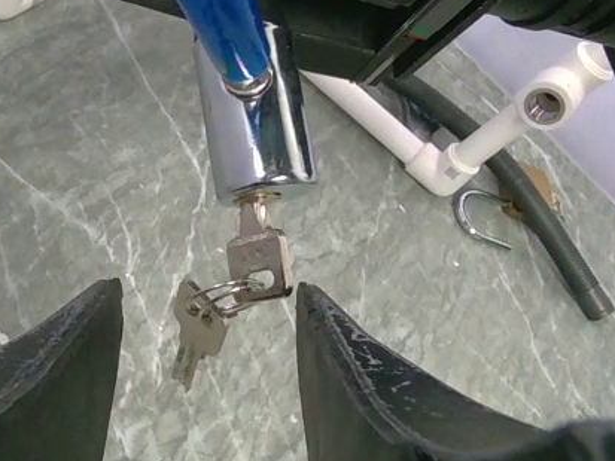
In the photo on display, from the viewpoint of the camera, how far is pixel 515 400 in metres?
0.542

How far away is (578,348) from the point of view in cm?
60.8

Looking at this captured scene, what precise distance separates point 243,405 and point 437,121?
13.82 inches

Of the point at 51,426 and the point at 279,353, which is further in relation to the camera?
the point at 279,353

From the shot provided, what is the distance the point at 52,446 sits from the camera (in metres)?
0.089

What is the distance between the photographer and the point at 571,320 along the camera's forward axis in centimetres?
62.0

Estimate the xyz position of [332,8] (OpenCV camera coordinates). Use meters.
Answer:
(0.007, -0.063, 0.181)

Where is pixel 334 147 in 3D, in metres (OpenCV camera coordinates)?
(0.022, -0.075, 0.586)

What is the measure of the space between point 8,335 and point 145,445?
10.7 cm

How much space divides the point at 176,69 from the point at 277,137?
430 millimetres

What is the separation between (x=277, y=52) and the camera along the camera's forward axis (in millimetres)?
147

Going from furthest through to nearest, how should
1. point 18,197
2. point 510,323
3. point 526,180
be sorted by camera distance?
point 526,180
point 510,323
point 18,197

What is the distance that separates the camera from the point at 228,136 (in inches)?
5.72

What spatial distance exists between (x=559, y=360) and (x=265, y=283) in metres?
0.500

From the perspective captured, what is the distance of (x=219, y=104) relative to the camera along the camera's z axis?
14.6 cm

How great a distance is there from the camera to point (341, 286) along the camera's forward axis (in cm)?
51.4

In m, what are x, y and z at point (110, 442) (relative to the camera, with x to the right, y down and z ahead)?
(-0.118, 0.127, 0.375)

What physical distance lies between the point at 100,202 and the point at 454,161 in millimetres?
307

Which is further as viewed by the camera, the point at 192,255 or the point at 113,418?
the point at 192,255

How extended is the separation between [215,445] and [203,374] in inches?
1.82

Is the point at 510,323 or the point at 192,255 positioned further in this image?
the point at 510,323

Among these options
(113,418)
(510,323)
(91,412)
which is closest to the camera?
(91,412)

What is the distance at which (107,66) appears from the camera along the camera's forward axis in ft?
1.670
